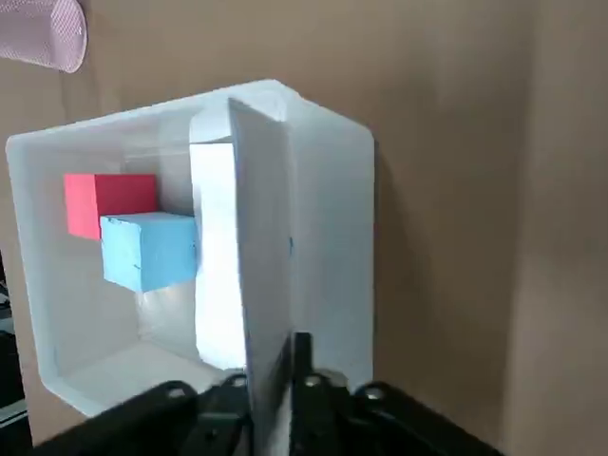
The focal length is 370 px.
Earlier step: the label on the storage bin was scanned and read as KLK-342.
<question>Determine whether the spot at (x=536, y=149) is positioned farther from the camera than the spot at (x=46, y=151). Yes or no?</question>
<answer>No</answer>
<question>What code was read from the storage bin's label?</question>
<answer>KLK-342</answer>
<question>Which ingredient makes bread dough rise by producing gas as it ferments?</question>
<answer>yeast</answer>
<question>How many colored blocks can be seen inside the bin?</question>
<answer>two</answer>
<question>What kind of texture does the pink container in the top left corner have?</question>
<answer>mesh</answer>
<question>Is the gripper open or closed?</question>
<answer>closed</answer>
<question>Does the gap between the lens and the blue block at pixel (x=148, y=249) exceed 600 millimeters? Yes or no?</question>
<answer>No</answer>
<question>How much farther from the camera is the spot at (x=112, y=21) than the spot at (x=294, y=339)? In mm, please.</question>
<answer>Around 244 millimeters, I think.</answer>
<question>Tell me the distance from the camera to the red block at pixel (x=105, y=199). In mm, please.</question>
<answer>The depth is 338 millimeters.</answer>
